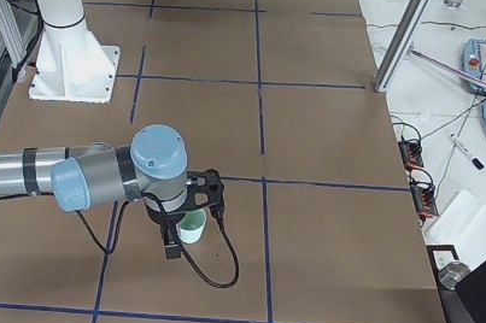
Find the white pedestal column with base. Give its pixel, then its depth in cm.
(74, 65), 138.3 cm
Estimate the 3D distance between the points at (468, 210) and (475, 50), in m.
0.761
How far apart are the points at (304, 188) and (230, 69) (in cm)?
51.9
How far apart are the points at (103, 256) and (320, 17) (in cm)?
123.4
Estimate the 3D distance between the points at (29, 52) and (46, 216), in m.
0.578
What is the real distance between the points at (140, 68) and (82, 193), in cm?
98.5
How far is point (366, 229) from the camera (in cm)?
115.1
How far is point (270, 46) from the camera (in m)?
1.573
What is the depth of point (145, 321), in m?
1.010
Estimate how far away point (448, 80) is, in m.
1.633
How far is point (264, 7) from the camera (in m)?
1.710
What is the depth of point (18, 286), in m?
1.060
